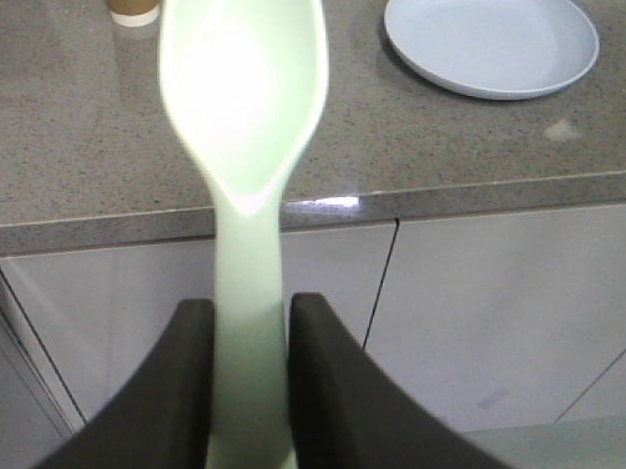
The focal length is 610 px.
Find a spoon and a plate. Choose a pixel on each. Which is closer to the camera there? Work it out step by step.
Spoon: at (243, 50), depth ~ 14.4 cm
Plate: at (490, 35), depth ~ 70.3 cm
Comparison: 14.4 < 70.3
Closer: spoon
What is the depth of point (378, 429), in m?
0.07
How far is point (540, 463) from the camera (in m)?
1.19
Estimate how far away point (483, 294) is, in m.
0.74
